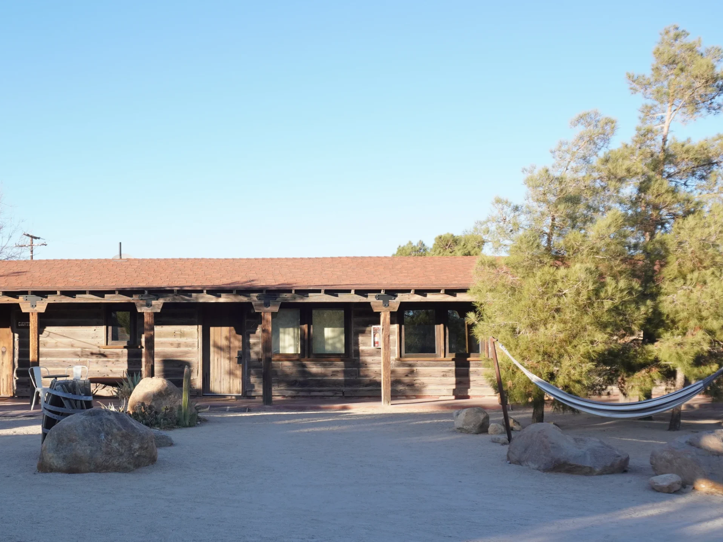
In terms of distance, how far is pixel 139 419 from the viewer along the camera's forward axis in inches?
450

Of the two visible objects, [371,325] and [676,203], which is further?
[371,325]

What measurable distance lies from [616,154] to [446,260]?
6.22 m

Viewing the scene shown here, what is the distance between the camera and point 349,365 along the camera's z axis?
1607cm

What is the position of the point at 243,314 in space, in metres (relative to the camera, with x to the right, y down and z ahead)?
(-2.64, 0.99, 16.34)

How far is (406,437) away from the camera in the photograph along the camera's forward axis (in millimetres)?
10615

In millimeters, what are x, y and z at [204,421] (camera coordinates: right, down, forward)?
(-2663, 2563, 12368)

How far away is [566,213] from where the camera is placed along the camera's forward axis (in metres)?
10.7

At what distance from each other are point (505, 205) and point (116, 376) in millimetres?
9598

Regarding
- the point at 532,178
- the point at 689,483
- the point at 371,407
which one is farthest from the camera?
the point at 371,407

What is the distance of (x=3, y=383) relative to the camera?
54.5ft

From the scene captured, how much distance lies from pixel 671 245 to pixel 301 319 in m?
8.18

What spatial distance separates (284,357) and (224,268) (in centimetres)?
254

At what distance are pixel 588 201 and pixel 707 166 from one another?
9.67 feet

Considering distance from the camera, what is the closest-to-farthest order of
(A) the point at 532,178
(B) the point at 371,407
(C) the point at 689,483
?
(C) the point at 689,483, (A) the point at 532,178, (B) the point at 371,407

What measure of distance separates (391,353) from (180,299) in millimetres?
4750

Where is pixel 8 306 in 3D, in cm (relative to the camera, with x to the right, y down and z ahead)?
(-810, 82, 1678)

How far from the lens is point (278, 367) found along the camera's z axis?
16268 millimetres

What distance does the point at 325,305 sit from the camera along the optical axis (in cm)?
1619

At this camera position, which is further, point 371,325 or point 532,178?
point 371,325

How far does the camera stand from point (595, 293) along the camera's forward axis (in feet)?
33.8

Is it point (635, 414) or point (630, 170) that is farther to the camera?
point (630, 170)

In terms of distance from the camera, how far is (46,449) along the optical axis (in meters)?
7.89
